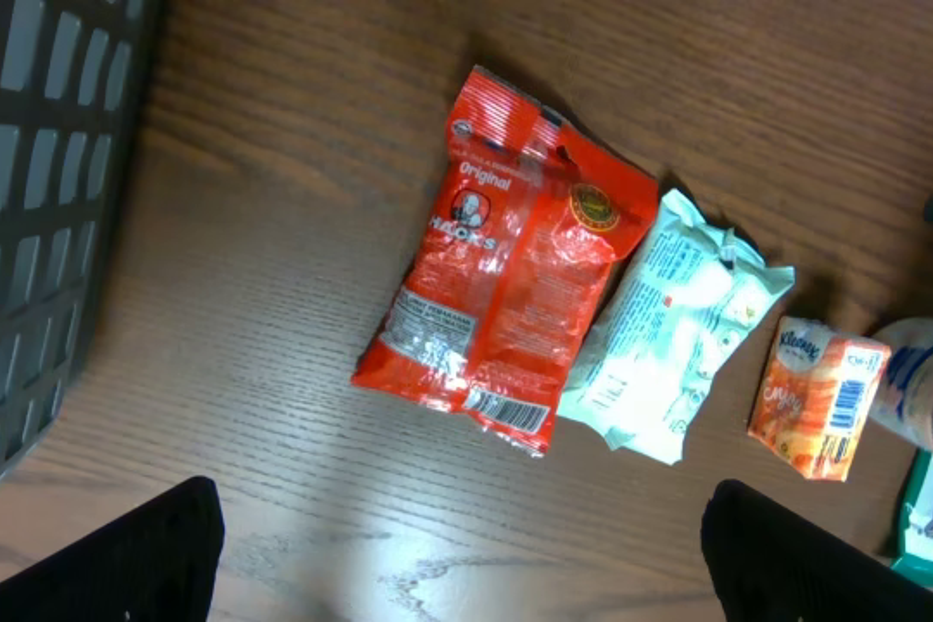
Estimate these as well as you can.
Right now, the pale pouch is two hundred twenty-one millimetres from the gripper tips.
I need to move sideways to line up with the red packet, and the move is twenty-three millimetres to the right.
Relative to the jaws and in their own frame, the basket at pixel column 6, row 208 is one hundred thirty-five millimetres to the left, twenty-seven millimetres up and ninety-two millimetres forward.
